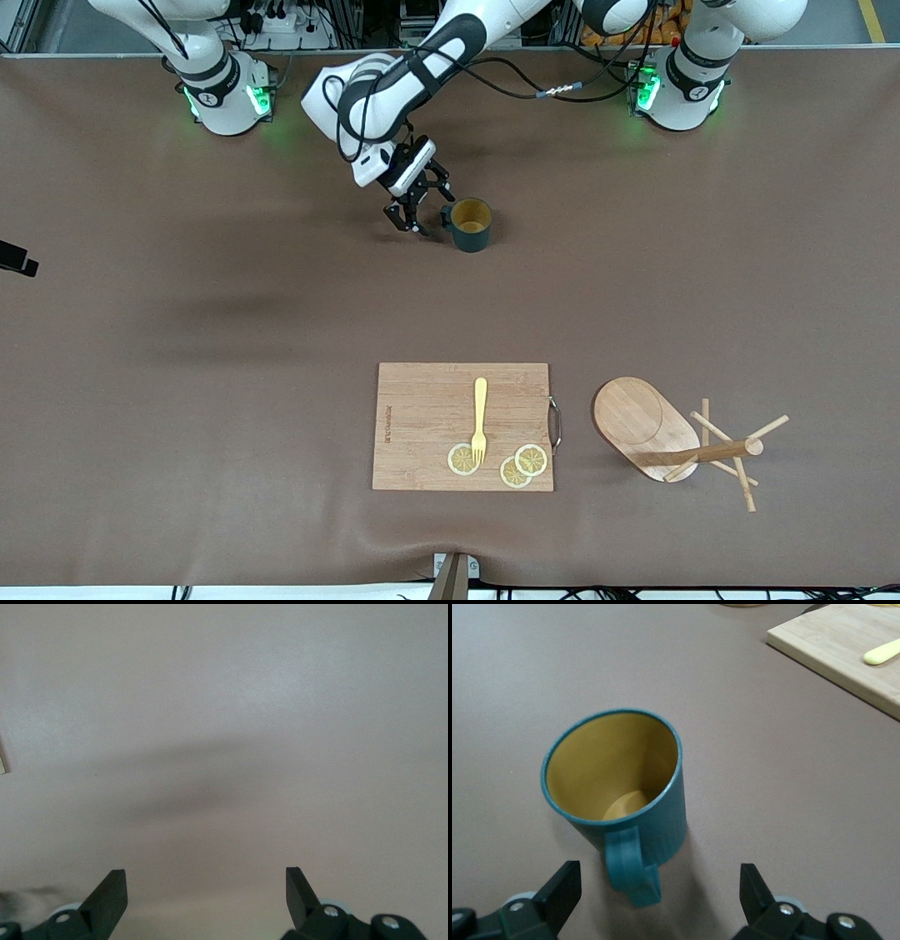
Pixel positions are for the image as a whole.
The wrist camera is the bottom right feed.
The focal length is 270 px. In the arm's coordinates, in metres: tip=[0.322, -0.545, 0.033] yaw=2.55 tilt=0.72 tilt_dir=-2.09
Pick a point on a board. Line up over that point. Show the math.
Board: at (845, 649)
Where the gripper would land: (669, 894)
Error right in the image ≈ 0.219 m
Error up in the image ≈ 0.269 m
Image right, in the arm's axes = (cos(yaw), sin(yaw)) = (cos(2.55), sin(2.55)) = (-0.830, 0.558)
Image up, in the arm's axes = (-sin(yaw), cos(yaw)) = (-0.558, -0.830)
Move = error right · image right + error up · image up = 0.219 · (-0.830, 0.558) + 0.269 · (-0.558, -0.830) = (-0.332, -0.101) m
Goal = tip + move = (0.322, -0.545) + (-0.332, -0.101) = (-0.010, -0.646) m
Length of the move = √((-0.332)² + (-0.101)²) = 0.347 m
Lined up to begin with (within 0.02 m)? 0.347 ≥ 0.02, so no
